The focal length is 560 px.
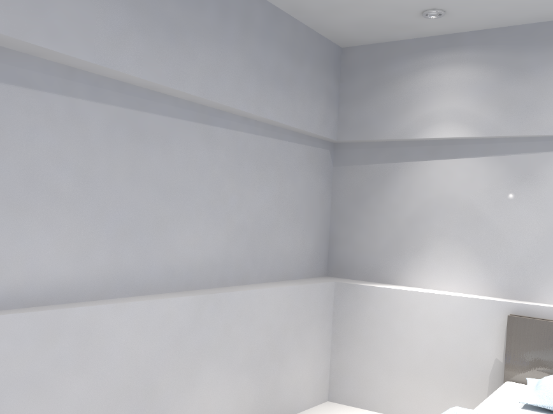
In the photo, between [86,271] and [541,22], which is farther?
[541,22]

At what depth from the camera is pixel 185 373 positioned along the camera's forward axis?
309 centimetres

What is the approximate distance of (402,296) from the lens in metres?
4.04

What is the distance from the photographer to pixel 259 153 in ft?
12.5

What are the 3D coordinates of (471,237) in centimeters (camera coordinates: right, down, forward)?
(137, 21, 400)

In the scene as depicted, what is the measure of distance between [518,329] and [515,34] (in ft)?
6.41

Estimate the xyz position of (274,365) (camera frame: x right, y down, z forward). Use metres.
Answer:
(-0.02, 1.05, 3.72)

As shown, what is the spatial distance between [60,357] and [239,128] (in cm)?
178

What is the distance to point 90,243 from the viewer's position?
271 cm

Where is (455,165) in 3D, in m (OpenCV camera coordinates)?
(1.29, -0.30, 4.09)

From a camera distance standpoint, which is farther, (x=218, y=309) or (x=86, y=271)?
(x=218, y=309)

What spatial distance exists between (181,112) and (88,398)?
5.16ft

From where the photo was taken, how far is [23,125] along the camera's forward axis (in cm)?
241

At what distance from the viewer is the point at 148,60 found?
9.12 ft

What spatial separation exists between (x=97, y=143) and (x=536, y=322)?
280cm

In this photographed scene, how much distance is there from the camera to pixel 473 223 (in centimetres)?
400

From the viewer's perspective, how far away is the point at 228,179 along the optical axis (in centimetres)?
355

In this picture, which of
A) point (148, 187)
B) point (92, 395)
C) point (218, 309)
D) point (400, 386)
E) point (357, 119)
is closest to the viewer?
point (92, 395)

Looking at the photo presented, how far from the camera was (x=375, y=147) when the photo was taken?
4447 mm

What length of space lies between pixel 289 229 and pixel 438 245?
1.09 meters

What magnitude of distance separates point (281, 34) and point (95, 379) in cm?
245

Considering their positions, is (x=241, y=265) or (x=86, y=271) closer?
(x=86, y=271)

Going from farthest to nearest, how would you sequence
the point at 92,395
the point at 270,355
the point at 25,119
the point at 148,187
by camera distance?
the point at 270,355 → the point at 148,187 → the point at 92,395 → the point at 25,119
